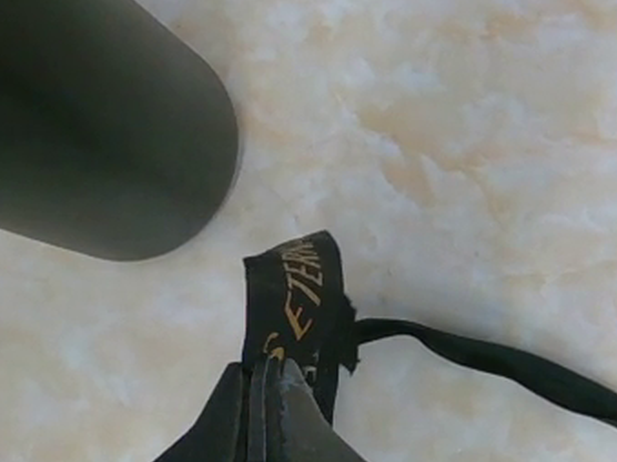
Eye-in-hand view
Query: Depth of the point at (146, 286) from the viewer?
[A] 9.4 inches
[B] 13.6 inches
Result: [B]
Query: Depth of the point at (173, 206) from the viewer?
[A] 23.5 inches
[B] 47.1 inches
[C] 5.9 inches
[D] 11.7 inches
Result: [D]
Query: Depth of the point at (377, 357) from the viewer?
[A] 5.9 inches
[B] 12.9 inches
[C] 19.1 inches
[D] 8.7 inches
Result: [B]
Query: Depth of the point at (392, 184) from the viewer?
[A] 5.6 inches
[B] 8.5 inches
[C] 13.1 inches
Result: [C]
Query: Depth of the point at (15, 377) from the viewer?
[A] 13.9 inches
[B] 26.6 inches
Result: [A]
Query: Depth of the point at (175, 120) from the viewer?
[A] 5.1 inches
[B] 2.4 inches
[C] 10.6 inches
Result: [C]
Query: In three-dimensional space, how far apart are the point at (574, 79) and the point at (392, 184)?
[A] 9.6 inches
[B] 3.3 inches
[C] 5.6 inches
Result: [B]
